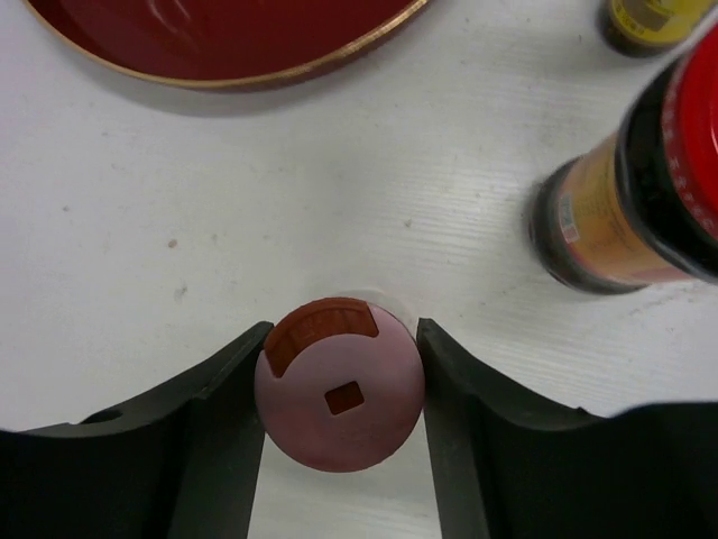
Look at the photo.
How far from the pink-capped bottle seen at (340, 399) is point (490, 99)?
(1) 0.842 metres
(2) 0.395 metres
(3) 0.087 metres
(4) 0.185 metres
4
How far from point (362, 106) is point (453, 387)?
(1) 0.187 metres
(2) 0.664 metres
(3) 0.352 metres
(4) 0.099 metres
1
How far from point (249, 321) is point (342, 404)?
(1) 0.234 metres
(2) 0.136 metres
2
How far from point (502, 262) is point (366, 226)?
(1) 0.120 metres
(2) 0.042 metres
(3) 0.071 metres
3
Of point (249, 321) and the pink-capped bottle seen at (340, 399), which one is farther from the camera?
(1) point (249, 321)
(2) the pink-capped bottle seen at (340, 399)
1
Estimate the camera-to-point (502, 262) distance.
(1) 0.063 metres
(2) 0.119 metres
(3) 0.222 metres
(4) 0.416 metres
3
